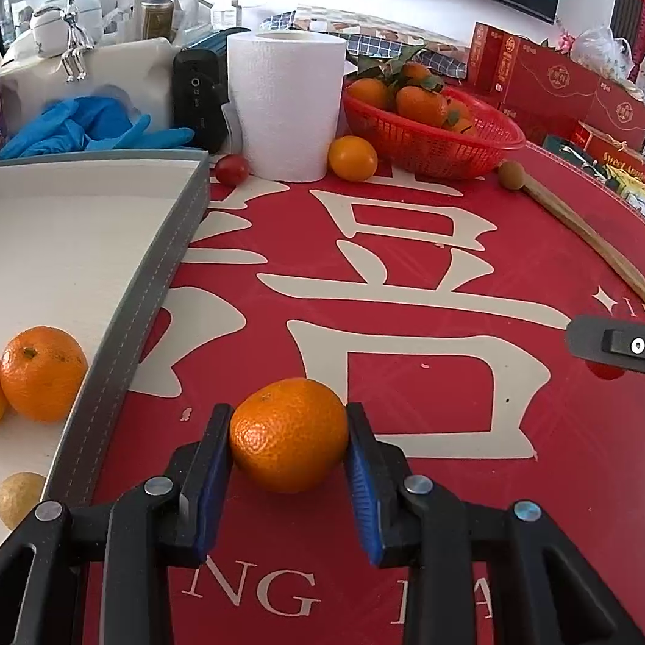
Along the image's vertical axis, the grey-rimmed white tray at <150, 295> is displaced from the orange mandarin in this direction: up.
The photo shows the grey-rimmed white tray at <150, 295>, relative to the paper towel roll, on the left.
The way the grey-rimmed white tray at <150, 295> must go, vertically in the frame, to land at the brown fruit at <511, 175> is up.
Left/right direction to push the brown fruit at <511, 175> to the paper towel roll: left.
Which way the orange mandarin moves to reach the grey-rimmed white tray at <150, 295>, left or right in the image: left.
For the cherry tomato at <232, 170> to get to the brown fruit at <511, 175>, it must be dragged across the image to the right.
